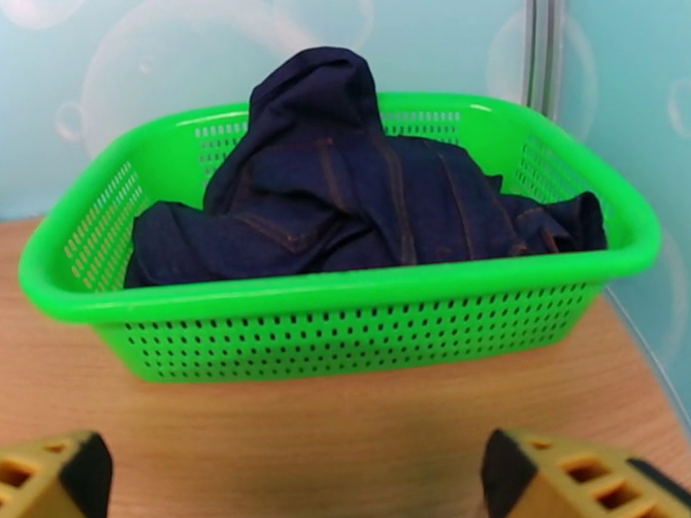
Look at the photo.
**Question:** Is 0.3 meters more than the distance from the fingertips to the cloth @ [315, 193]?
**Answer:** yes

